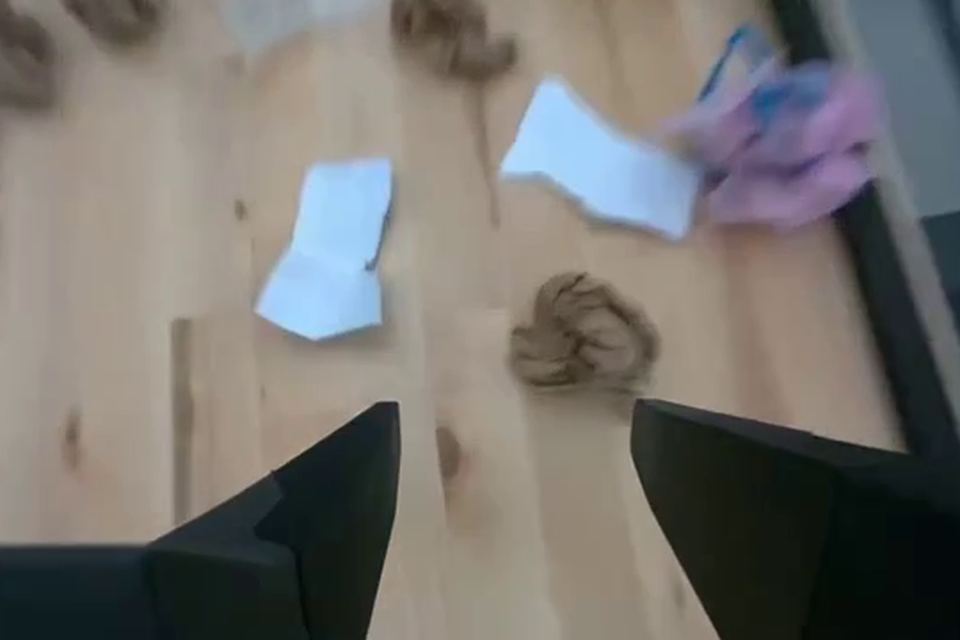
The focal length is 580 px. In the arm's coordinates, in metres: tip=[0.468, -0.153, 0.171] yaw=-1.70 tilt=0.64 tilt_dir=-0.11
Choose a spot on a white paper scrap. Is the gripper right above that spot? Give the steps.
White paper scrap: at (633, 185)
Where the gripper would land: (486, 464)
Error right in the picture ≈ 0.084 m
Error up in the picture ≈ 0.151 m
Picture right, in the arm's axes = (cos(yaw), sin(yaw)) = (cos(-1.70), sin(-1.70)) = (-0.129, -0.992)
Picture up, in the arm's axes = (-sin(yaw), cos(yaw)) = (0.992, -0.129)
Move = error right × picture right + error up × picture up = 0.084 × (-0.129, -0.992) + 0.151 × (0.992, -0.129) = (0.139, -0.103) m
Goal = tip + move = (0.468, -0.153) + (0.139, -0.103) = (0.607, -0.256) m
Distance to move = √(0.139² + (-0.103)²) = 0.173 m
Lined up (within 0.02 m)? 0.173 ≥ 0.02, so no
